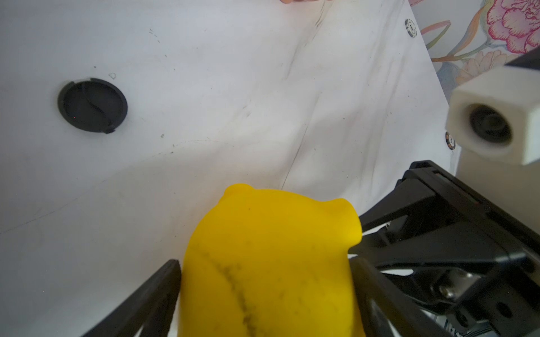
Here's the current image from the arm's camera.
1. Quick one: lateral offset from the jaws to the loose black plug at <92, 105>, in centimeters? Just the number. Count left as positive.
11.8
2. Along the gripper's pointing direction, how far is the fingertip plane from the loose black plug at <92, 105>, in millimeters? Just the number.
69
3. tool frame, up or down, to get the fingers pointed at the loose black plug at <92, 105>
up
